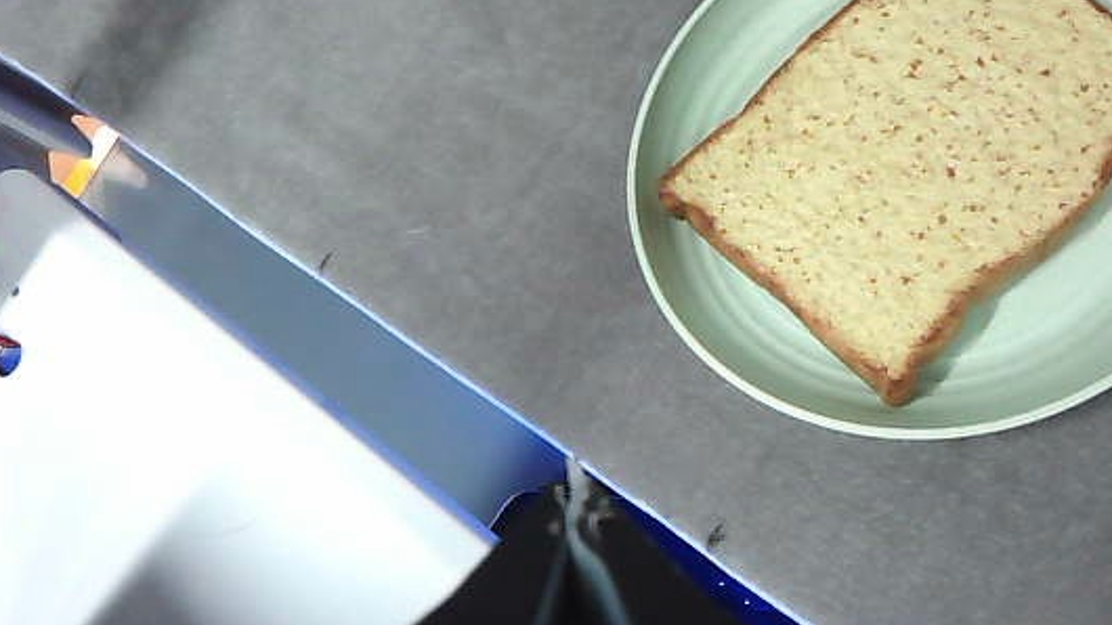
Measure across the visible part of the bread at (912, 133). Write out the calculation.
True size ≈ 11.1 cm
Edges: (809, 37), (1042, 255)
Size in pixels = sqrt((1042 - 809)^2 + (255 - 37)^2) = 319 px
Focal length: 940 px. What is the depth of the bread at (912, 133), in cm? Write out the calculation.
Depth = focal length * true size / size in pixels = 940 * 11.1 / 319 = 32.7 cm
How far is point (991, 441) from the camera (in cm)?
30.8
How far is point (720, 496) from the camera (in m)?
0.338
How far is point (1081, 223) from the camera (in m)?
0.311
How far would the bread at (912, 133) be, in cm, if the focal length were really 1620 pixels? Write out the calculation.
Depth = focal length * true size / size in pixels = 1620 * 11.1 / 319 = 56.4 cm
